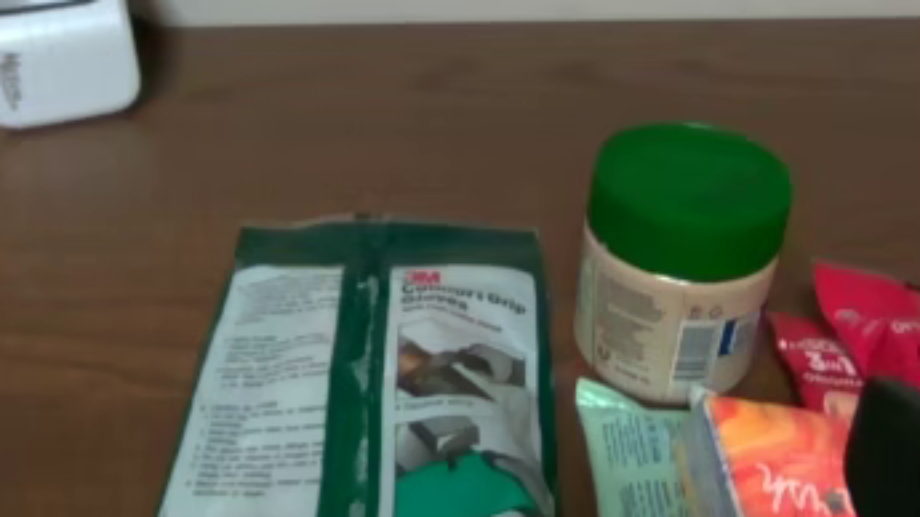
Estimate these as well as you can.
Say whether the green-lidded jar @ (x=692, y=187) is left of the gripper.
no

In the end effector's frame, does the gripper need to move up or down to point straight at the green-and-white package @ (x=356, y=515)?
Go down.

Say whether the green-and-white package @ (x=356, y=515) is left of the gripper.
yes

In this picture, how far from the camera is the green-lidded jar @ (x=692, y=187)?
It's 288 millimeters away.

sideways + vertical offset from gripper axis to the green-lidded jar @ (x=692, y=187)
Move 97 millimeters right and 61 millimeters down.

